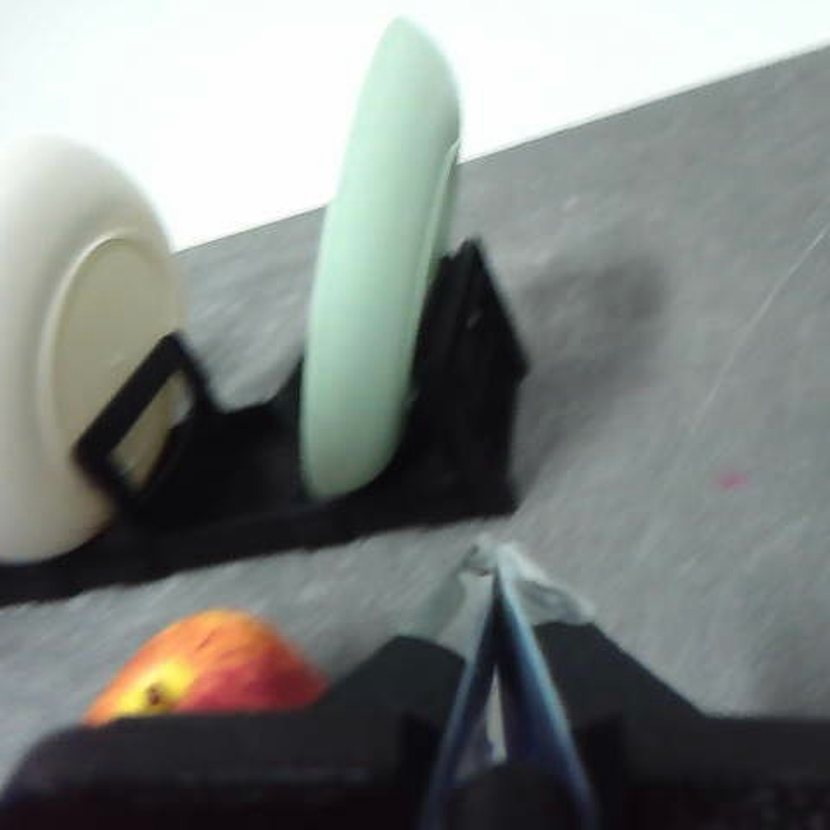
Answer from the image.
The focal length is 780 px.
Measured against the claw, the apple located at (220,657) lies left.
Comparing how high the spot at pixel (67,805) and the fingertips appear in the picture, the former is lower.
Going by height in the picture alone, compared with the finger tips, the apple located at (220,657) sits lower.
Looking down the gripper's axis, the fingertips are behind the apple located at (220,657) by 0.067 m.
